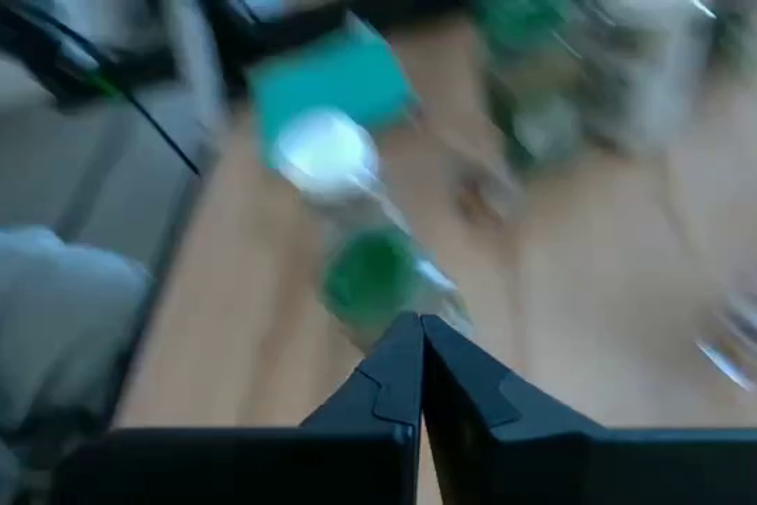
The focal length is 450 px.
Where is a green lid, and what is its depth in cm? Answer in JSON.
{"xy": [370, 281], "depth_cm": 17.2}
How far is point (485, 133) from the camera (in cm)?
33.1
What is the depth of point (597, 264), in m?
0.256
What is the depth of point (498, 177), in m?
0.308
